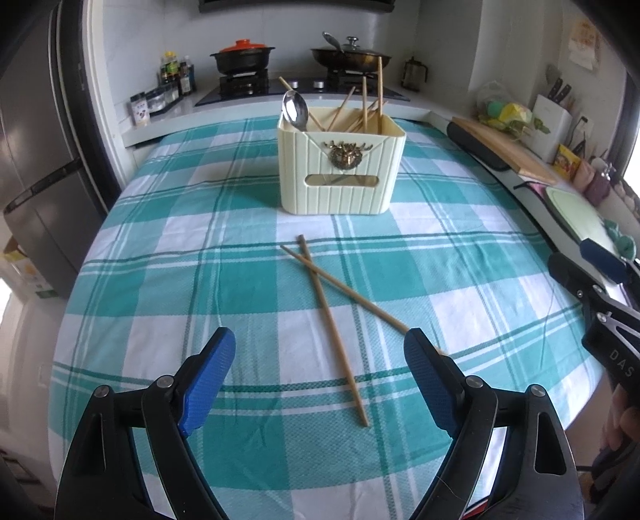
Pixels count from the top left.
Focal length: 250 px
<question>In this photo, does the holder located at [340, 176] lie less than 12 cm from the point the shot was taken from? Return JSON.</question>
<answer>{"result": false}</answer>
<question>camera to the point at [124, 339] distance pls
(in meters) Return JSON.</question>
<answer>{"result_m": 0.207}</answer>
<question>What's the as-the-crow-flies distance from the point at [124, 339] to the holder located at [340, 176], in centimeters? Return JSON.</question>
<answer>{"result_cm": 32.9}</answer>
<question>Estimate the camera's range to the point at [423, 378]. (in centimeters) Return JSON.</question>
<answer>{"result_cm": 9.0}</answer>
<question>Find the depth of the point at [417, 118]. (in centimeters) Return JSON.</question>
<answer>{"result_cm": 67.8}</answer>
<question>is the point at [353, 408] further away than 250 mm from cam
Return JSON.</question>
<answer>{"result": false}</answer>
